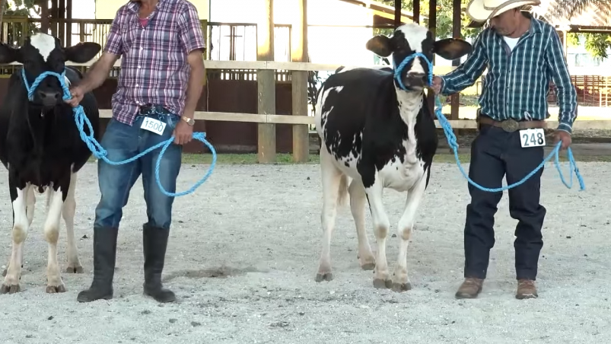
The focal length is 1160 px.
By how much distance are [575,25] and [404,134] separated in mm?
21658

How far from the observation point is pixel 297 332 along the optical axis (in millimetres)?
5828

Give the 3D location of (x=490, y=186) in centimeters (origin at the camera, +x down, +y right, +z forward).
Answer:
(8, 108, 682)

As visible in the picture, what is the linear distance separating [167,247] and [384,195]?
353cm

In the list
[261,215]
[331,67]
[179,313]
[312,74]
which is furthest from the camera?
[312,74]

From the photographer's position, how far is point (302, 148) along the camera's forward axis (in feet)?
48.8

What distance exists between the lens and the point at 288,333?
19.0 feet

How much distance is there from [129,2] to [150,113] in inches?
27.2

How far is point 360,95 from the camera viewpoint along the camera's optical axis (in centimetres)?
751

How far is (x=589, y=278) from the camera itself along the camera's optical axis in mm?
7397

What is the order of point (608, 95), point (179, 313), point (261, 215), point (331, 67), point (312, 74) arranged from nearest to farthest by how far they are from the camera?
point (179, 313) < point (261, 215) < point (331, 67) < point (312, 74) < point (608, 95)

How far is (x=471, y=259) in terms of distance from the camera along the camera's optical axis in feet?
22.5

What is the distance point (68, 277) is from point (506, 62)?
3.04m

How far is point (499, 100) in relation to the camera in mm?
6748

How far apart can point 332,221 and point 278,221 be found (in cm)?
205

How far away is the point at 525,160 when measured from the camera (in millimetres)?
6722

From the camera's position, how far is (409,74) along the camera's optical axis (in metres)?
6.62

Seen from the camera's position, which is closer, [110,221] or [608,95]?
[110,221]

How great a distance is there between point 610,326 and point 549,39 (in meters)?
1.71

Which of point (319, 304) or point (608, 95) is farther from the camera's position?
point (608, 95)

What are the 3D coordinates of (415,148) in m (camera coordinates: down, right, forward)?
(-0.14, 0.65, 6.96)

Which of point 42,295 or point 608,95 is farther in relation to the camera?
point 608,95

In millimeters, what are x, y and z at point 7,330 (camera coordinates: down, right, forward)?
(793, -1486, 5768)
